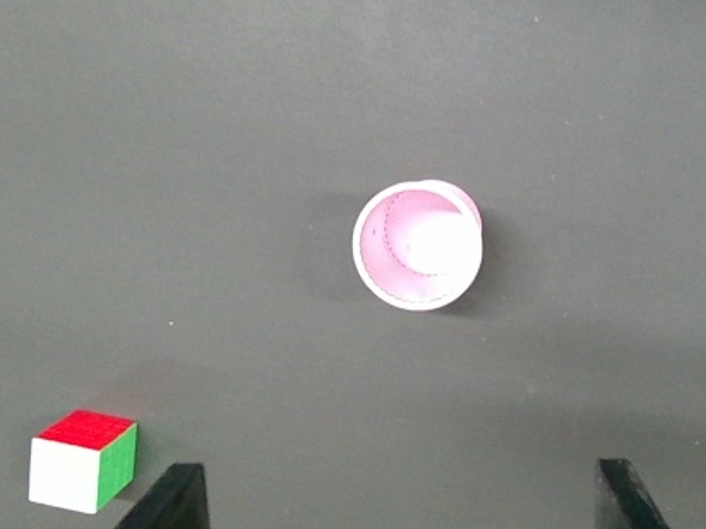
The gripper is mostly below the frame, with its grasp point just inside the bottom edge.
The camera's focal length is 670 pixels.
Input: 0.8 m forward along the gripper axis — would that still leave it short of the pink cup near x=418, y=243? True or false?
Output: false
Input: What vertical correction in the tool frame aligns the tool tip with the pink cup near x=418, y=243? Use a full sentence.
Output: In the wrist camera image, the vertical offset of the pink cup near x=418, y=243 from the gripper's pointing line is 0.037 m up.
